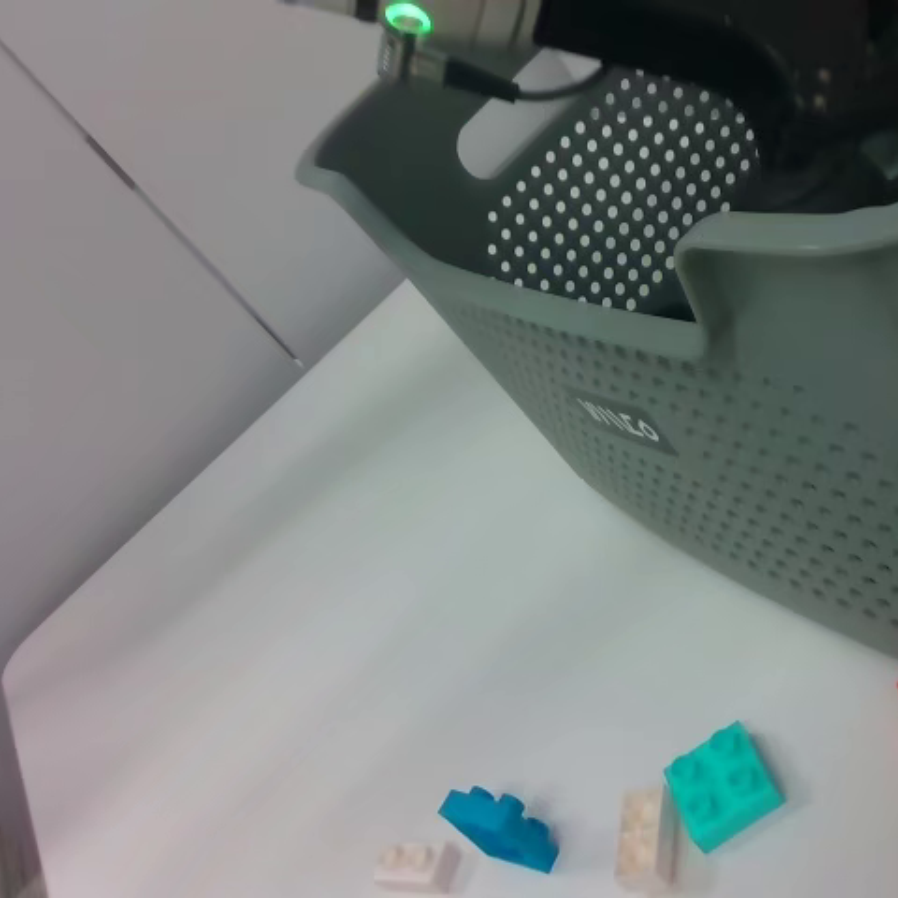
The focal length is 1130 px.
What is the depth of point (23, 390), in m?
0.79
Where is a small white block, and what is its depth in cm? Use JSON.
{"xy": [416, 865], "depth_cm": 43.2}
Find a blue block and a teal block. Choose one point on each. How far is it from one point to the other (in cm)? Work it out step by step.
Blue block: at (498, 827), depth ≈ 38.7 cm
Teal block: at (723, 786), depth ≈ 36.9 cm
Difference across the image ≈ 7.7 cm
Depth difference = 38.7 − 36.9 = 1.8 cm
Distance = √(difference across the image² + depth difference²) = √(7.7² + 1.8²) = 7.9 cm
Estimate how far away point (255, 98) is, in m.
0.82
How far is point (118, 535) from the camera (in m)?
0.84
